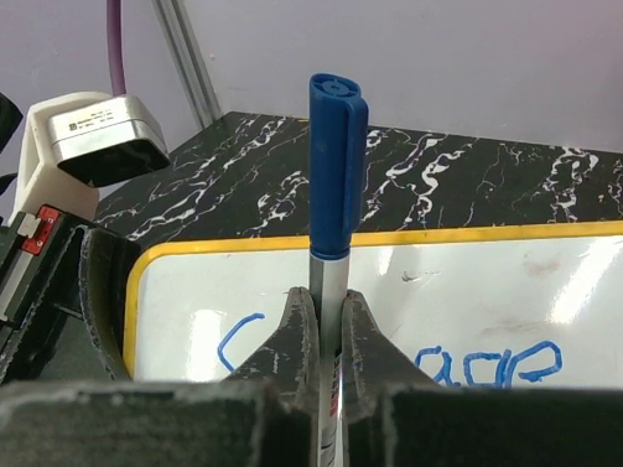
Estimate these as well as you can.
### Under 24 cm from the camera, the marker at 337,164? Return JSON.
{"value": true}

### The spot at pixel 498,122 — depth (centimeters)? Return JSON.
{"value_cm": 54.9}

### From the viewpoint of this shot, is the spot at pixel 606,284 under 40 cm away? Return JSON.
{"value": true}

